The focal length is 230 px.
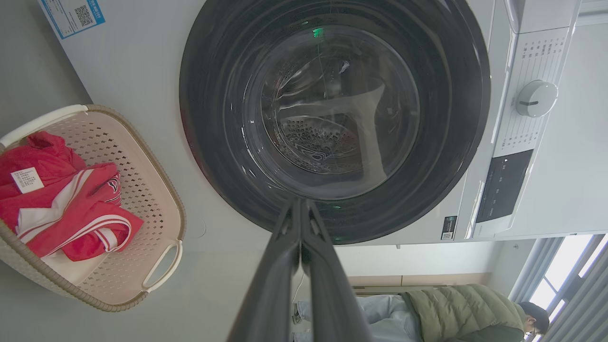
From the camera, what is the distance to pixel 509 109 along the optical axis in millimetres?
336

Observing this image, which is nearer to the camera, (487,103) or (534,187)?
(487,103)

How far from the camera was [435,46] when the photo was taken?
0.288m

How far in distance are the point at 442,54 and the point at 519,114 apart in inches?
6.70

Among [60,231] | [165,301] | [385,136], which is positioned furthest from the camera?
[165,301]

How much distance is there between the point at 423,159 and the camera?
0.369 m

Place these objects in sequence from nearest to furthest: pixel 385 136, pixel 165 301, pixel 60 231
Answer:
pixel 60 231 < pixel 385 136 < pixel 165 301

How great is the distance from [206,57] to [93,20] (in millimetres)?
193

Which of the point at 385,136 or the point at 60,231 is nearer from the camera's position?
the point at 60,231

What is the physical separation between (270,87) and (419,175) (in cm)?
29.5

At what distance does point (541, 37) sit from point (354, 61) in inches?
9.84

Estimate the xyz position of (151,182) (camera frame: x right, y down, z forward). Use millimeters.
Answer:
(-279, -3, 413)

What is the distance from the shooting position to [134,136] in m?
0.368

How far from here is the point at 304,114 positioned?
0.427 meters

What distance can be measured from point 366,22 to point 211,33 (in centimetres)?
21.3

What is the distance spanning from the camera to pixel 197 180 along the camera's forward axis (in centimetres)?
45.0

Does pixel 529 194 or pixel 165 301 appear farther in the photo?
pixel 165 301

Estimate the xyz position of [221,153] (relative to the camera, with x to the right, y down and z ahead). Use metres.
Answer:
(-0.141, -0.050, 0.387)

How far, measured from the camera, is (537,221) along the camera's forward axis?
456 mm

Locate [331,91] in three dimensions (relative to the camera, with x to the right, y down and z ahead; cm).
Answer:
(4.7, -16.1, 40.0)

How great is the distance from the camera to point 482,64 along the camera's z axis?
11.01 inches

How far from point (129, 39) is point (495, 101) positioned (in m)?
0.557

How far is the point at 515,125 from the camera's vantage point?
1.140 ft
